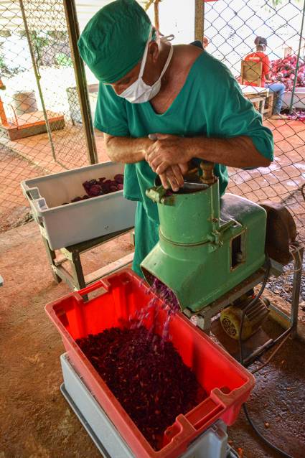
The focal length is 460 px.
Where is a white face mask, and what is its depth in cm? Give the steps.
Pixel: (141, 85)
Opposite edges: (133, 103), (168, 37)
Apparent size = √((168 - 133)² + (103 - 37)²) = 75 px
Physical size ≈ 21.8 cm
Distance = focal length × physical size / apparent size = 460 × 21.8 / 75 = 133.7 cm
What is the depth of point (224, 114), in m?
1.32
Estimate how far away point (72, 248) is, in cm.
213.7
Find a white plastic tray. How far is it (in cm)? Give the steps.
Pixel: (81, 211)
Opposite edges: (29, 202), (134, 208)
Apparent size = √((134 - 29)² + (208 - 202)²) = 105 px
Physical size ≈ 48.8 cm
Distance = focal length × physical size / apparent size = 460 × 48.8 / 105 = 213.8 cm
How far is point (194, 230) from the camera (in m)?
1.26
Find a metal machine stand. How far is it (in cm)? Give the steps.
Pixel: (242, 288)
Opposite edges: (208, 334), (301, 274)
Apparent size = √((301 - 208)² + (334 - 274)²) = 111 px
Physical size ≈ 37.1 cm
Distance = focal length × physical size / apparent size = 460 × 37.1 / 111 = 153.7 cm
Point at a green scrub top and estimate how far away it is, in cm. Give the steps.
Pixel: (184, 118)
Opposite edges: (102, 131), (250, 103)
Apparent size = √((250 - 102)² + (131 - 103)²) = 151 px
Physical size ≈ 45.0 cm
Distance = focal length × physical size / apparent size = 460 × 45.0 / 151 = 137.1 cm
